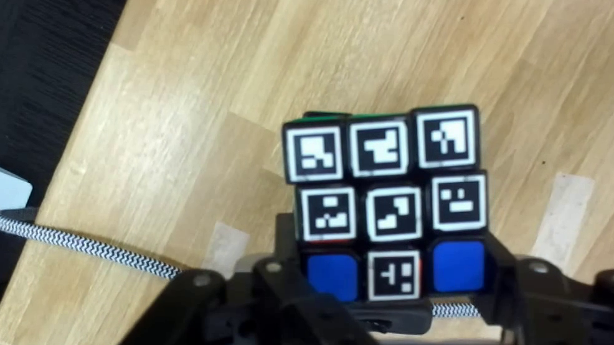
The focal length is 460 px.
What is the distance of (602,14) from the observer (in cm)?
21.9

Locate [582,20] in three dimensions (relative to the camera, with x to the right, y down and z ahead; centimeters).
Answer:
(12.8, -7.1, 21.9)

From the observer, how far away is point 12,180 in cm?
93.1

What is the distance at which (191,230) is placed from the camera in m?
0.233

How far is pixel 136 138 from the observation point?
228 millimetres

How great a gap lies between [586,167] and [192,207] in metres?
0.196

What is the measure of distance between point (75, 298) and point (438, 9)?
23.4 centimetres

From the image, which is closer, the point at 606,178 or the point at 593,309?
the point at 593,309

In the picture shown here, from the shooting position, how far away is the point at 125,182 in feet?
0.756

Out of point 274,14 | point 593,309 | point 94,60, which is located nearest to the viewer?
point 593,309

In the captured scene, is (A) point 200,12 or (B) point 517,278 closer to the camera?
(B) point 517,278

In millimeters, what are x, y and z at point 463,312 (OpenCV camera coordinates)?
(80, 72, 233)

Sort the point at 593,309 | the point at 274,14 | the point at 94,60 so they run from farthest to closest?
the point at 94,60
the point at 274,14
the point at 593,309

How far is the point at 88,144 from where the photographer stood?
0.228m

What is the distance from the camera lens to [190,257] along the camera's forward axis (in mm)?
235

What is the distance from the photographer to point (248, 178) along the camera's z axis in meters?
0.230

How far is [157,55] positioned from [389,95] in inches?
4.52

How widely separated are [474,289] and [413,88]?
0.381 ft

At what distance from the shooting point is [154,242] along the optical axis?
0.234m

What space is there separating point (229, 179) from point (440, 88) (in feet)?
0.370

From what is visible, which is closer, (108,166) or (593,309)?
(593,309)

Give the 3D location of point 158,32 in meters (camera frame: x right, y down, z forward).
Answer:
(-0.072, -0.068, 0.221)

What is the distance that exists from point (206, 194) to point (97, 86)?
0.249 feet
